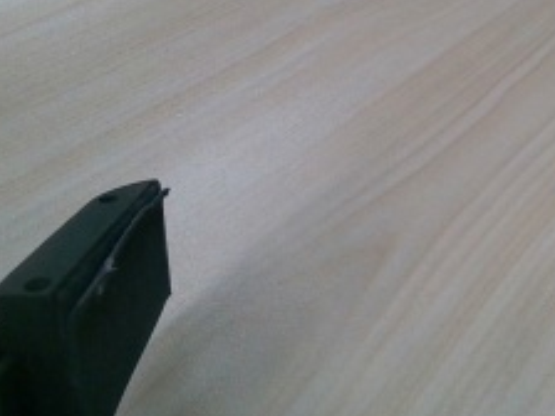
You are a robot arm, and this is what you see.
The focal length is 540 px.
Please compare the surface at (110, 377) and the surface at (536, 70) and say which is nearer to the camera. Use a full sentence.
From the camera's viewpoint, the closer of the surface at (110, 377) and the surface at (536, 70) is the surface at (110, 377).
How far off is the surface at (177, 271) from the surface at (174, 315)? Use a full sentence.
The distance separating the surface at (174, 315) and the surface at (177, 271) is roughly 12 mm.
Distance of the surface at (276, 204) from the lens? Use a full sentence.
The surface at (276, 204) has a depth from the camera of 157 mm.
Compute the depth of the surface at (246, 288) in camera coordinates. Use a full sentence.
The camera sees the surface at (246, 288) at a depth of 145 mm.
Is the distance from the camera to the surface at (174, 315) smaller than the distance from the camera to the surface at (130, 352)?
no
What's the range from the camera to the surface at (177, 271)? Use a full sentence.
Relative to the camera, the surface at (177, 271) sits at a depth of 144 mm.
I need the actual distance from the surface at (276, 204) to the surface at (130, 352), not the on-screen one. Use a full sentence.
The straight-line distance between the surface at (276, 204) and the surface at (130, 352) is 77 mm.
